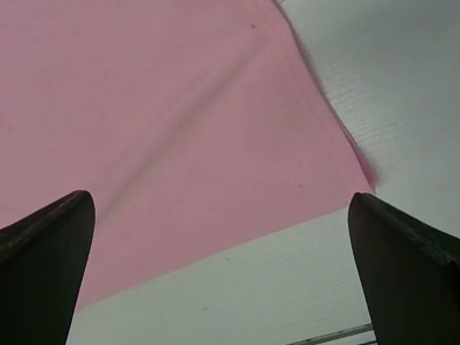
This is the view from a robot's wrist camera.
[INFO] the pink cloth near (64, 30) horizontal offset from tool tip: Left: 4 inches.
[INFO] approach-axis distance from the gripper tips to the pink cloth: 7 inches.
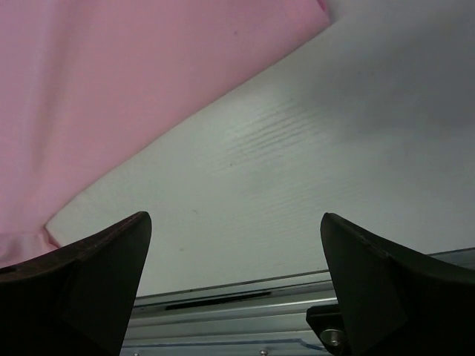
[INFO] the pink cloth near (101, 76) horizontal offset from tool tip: Left: 4 inches.
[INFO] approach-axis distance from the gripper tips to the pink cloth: 4 inches.
